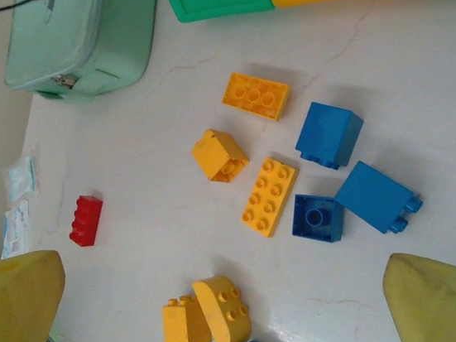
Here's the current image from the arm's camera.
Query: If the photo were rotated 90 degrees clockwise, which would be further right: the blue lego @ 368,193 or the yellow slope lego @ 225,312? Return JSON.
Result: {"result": "the blue lego"}
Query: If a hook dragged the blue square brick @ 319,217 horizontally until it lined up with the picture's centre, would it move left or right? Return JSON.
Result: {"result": "left"}
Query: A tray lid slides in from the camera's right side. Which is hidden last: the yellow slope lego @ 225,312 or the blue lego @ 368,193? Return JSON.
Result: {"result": "the yellow slope lego"}
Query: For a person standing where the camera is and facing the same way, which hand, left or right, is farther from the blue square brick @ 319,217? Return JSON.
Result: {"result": "left"}
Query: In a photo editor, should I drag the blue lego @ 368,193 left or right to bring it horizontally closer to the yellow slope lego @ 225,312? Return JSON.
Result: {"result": "left"}
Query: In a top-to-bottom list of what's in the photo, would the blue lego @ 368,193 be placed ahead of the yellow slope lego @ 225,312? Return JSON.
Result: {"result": "yes"}
